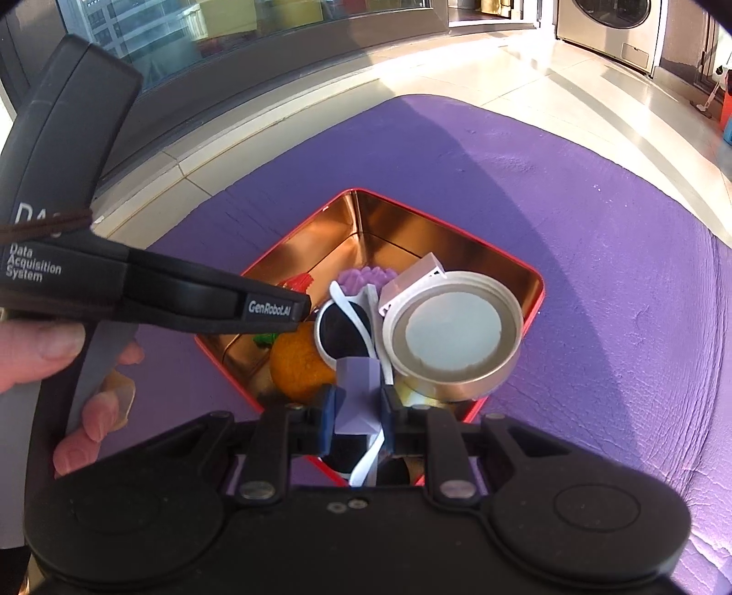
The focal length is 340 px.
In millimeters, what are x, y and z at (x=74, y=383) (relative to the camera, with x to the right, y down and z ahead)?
(-108, 27, 94)

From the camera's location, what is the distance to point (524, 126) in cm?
45.7

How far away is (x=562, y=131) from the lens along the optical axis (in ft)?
1.584

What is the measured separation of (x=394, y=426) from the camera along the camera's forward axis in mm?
100

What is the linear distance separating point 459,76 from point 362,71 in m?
0.247

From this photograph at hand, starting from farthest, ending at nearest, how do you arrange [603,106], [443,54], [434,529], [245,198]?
1. [443,54]
2. [603,106]
3. [245,198]
4. [434,529]

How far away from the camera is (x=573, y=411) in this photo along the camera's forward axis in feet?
0.689

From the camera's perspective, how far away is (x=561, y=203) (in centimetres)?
33.7

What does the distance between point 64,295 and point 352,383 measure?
4.49 inches

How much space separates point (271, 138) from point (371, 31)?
492 mm

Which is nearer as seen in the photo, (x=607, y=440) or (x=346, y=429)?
(x=346, y=429)

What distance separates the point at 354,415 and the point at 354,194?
0.662 feet

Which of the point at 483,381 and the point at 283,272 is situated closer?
the point at 483,381

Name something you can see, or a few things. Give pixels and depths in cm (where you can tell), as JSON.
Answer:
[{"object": "washing machine", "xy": [613, 27]}, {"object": "orange fruit", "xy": [298, 361], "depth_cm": 19.8}, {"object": "round cream lid", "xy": [457, 338], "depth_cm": 17.3}, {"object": "red tin", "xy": [293, 238], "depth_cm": 25.9}, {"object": "lavender faceted block", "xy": [357, 389], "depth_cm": 14.3}]

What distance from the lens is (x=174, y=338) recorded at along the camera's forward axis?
29.1 cm

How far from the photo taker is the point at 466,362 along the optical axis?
16.2 cm

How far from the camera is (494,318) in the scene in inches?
6.78

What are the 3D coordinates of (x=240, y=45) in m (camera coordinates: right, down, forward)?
(-0.249, -0.562, 0.525)
